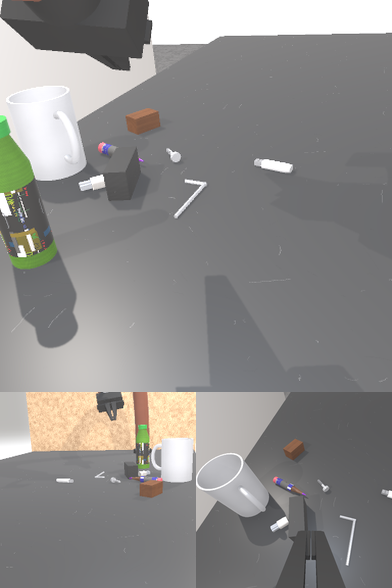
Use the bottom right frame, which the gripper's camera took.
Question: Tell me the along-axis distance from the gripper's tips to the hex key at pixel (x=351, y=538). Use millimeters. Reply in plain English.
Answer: Counting only the direction the gripper points, the hex key at pixel (x=351, y=538) is ahead of the jaw tips by 114 mm.

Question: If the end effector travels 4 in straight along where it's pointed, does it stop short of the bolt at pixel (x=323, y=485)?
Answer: yes

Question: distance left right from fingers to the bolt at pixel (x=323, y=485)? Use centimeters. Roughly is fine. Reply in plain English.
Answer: Compared with the fingertips, the bolt at pixel (x=323, y=485) sits off to the side by 3 cm right.

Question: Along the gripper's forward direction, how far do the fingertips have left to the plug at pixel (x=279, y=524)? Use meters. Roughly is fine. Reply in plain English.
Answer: Ignoring sideways offset, the plug at pixel (x=279, y=524) is ahead of the fingertips along the approach axis by 0.14 m.

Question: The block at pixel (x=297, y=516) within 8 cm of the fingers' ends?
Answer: no

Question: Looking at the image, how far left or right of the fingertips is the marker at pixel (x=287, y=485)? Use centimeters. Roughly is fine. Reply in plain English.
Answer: Measured left/right from the fingertips, the marker at pixel (x=287, y=485) sits 6 cm left.

